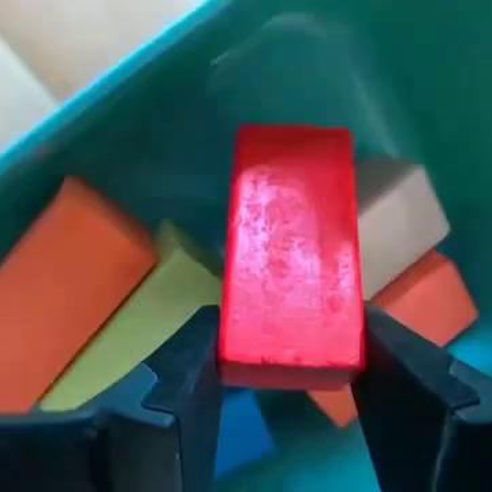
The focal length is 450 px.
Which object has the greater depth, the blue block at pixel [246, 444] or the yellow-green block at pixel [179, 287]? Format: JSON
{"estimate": "blue block"}
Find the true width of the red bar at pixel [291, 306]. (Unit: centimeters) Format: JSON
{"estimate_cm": 3}
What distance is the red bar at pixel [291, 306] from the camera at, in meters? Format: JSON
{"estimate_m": 0.09}
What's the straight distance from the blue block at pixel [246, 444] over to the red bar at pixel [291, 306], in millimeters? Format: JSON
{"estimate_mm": 91}
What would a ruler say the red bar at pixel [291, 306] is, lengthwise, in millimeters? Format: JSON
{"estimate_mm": 62}
